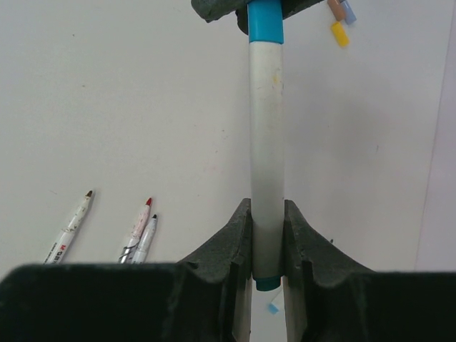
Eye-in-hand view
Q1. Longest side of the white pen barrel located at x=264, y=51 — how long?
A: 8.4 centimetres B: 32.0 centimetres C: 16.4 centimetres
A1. A: 8.4 centimetres

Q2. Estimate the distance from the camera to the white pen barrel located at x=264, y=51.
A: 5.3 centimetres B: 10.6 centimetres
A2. B: 10.6 centimetres

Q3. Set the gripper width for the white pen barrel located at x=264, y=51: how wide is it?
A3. 1.2 centimetres

